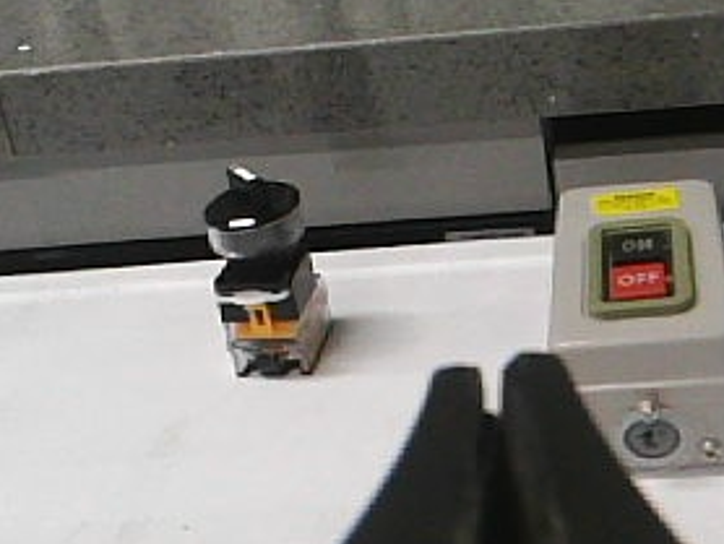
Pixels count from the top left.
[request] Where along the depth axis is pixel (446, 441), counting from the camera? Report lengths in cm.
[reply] 9.7 centimeters
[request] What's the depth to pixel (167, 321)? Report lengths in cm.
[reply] 53.1 centimeters
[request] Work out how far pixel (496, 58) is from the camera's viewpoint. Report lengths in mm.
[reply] 492 millimeters
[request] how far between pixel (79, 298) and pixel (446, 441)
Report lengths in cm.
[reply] 47.9 centimeters
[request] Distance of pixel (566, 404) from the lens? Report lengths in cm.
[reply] 10.4 centimeters
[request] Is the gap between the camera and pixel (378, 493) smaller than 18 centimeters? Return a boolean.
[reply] true
